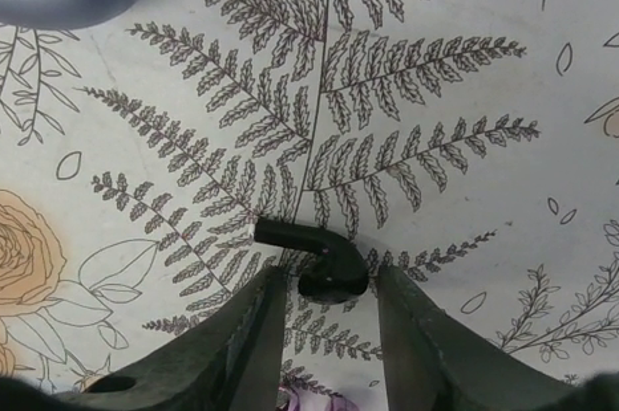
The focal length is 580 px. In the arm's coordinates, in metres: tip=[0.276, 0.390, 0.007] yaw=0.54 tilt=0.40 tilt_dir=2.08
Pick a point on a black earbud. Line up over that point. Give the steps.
Black earbud: pixel (334, 280)
Where the gripper would land: (330, 278)
Gap right in the picture ≈ 0.001 m
Gap up in the picture ≈ 0.002 m
Picture right, in the arm's axes = (cos(yaw), sin(yaw)) = (cos(0.54), sin(0.54)) = (0.858, 0.514)
Picture up, in the arm's axes = (-sin(yaw), cos(yaw)) = (-0.514, 0.858)
Move = gap right × picture right + gap up × picture up = 0.001 × (0.858, 0.514) + 0.002 × (-0.514, 0.858) = (0.000, 0.002) m
New position = tip + move = (0.276, 0.390) + (0.000, 0.002) = (0.276, 0.392) m
Length of the move = √(0.000² + 0.002²) = 0.002 m
Lined up before moving (within 0.02 m)? 0.002 < 0.02, so yes
